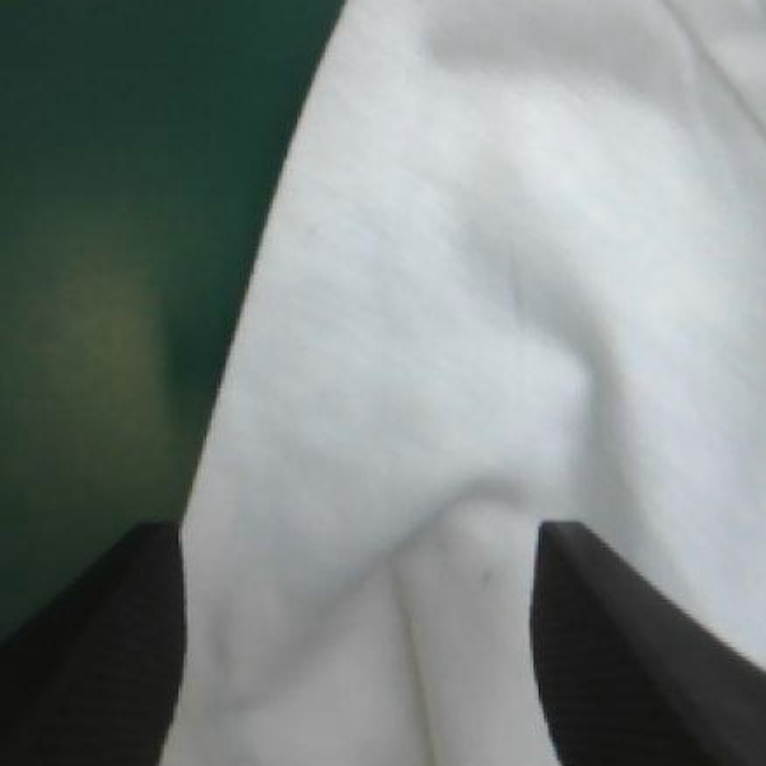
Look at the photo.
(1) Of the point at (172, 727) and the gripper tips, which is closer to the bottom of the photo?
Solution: the point at (172, 727)
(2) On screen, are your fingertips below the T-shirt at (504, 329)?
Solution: yes
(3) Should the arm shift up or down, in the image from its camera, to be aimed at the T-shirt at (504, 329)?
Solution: up
